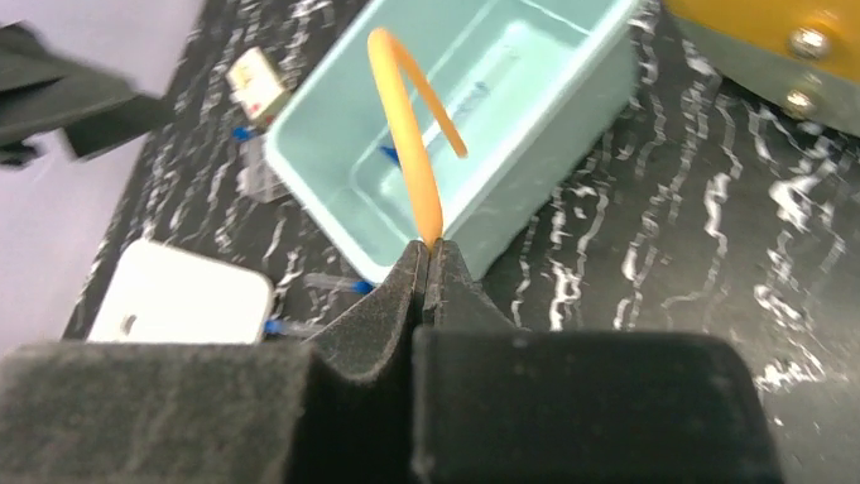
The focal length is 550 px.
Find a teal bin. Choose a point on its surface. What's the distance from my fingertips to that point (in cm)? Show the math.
Where the fingertips would meet: at (430, 251), depth ≈ 14.9 cm
Teal bin: at (504, 3), depth ≈ 56.2 cm
Forward = object depth − fingertip depth = 56.2 − 14.9 = 41.3 cm
Right of the fingertips ≈ 5.4 cm
Down from the fingertips ≈ -20.6 cm
Total distance = √(forward² + right² + down²) = √(41.3² + 5.4² + (-20.6)²) = 46.5 cm
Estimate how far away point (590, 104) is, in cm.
43.3
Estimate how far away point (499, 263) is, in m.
0.508
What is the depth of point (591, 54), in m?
0.370
